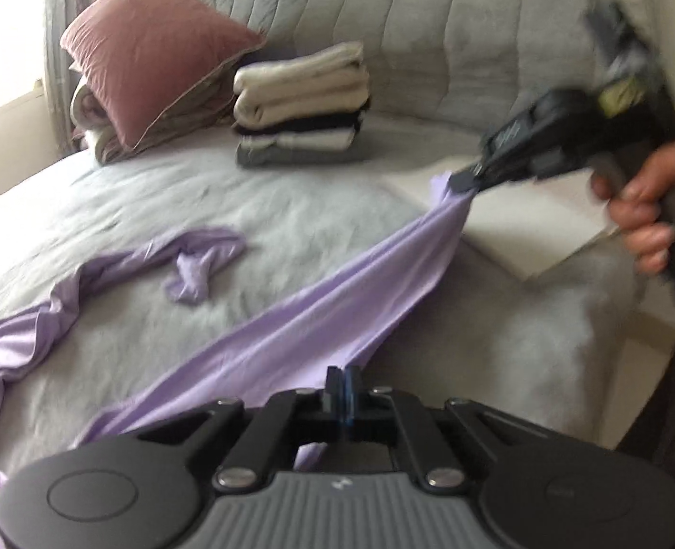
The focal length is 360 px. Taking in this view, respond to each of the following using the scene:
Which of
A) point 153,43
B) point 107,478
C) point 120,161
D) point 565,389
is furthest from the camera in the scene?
point 120,161

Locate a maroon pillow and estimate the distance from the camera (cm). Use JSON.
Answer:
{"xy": [155, 49], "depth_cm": 63.1}

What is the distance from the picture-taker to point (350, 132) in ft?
1.618

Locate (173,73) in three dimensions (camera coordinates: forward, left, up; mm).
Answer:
(664, 379, 466)

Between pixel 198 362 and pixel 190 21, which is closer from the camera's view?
pixel 198 362

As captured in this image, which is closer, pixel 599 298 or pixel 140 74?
pixel 599 298

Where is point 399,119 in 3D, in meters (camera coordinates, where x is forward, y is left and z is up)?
(0.682, -0.128, 0.323)

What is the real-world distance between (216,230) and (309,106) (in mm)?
248

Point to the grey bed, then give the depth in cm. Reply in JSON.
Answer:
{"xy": [274, 201], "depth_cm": 42.7}

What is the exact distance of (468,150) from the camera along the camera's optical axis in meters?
0.525

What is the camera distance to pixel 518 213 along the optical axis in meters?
0.336

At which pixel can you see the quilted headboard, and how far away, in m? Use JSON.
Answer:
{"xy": [440, 39], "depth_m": 0.565}

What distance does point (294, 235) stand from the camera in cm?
34.5

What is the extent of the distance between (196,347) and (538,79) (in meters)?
0.654

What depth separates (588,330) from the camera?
202mm

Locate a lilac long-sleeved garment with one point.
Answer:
(345, 297)

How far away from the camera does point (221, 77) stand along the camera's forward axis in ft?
2.962

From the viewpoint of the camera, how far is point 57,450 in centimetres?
15.1

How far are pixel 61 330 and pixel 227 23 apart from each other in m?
0.793

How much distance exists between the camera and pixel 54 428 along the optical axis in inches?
6.44

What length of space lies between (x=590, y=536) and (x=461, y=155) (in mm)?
552
